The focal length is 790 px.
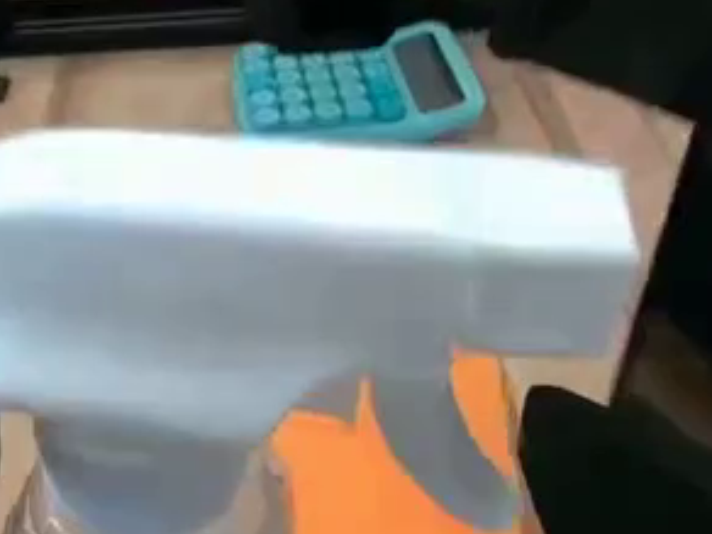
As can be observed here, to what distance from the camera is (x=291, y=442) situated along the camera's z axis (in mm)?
359

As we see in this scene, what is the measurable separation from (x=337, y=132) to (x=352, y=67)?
0.201 ft

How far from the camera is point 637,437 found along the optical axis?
95 mm

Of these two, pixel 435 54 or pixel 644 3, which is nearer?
pixel 644 3

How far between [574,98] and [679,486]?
0.514 meters

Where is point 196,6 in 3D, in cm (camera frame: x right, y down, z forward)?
(-12.4, -20.3, 60.7)

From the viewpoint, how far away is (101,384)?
0.080 metres

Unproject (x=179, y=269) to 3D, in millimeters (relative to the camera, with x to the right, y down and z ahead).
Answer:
(-17, 0, 74)

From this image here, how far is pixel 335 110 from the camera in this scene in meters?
0.510

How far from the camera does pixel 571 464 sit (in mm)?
101

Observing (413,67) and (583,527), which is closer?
(583,527)

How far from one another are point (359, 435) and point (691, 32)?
22.7cm

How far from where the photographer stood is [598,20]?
0.649 feet

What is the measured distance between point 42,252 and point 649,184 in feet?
1.595

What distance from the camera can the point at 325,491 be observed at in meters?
0.345

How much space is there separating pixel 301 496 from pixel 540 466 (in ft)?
0.820

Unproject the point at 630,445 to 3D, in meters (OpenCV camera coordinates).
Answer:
(0.029, 0.019, 0.093)

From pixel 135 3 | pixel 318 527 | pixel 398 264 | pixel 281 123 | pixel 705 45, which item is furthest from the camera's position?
pixel 135 3

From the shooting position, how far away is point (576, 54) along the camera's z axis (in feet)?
0.670

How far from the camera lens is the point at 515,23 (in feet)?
0.679

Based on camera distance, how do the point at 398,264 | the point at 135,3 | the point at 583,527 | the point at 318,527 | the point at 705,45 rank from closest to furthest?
1. the point at 398,264
2. the point at 583,527
3. the point at 705,45
4. the point at 318,527
5. the point at 135,3

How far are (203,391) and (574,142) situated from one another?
48.6 centimetres
